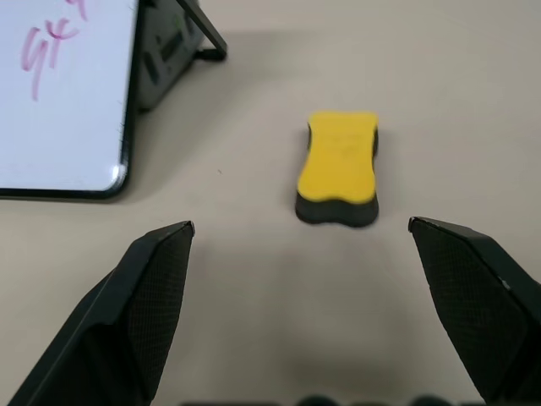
**Question:** What's the depth of the eraser near [337, 168] in this frame? (Unit: inches) Roughly is fine. Return JSON.
**Answer:** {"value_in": 6}

**Question:** What's the camera's distance to the spot at [439, 249]? (Unit: inches) Roughly is fine. Return JSON.
**Answer:** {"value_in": 3}

**Question:** Give me the range from the camera to the spot at [363, 115]. (Unit: inches) Roughly is fine. Return JSON.
**Answer:** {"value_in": 6}

**Question:** Please report the distance between the lens and the spot at [308, 159]. (Unit: inches) Roughly is fine. Return JSON.
**Answer:** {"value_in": 6}

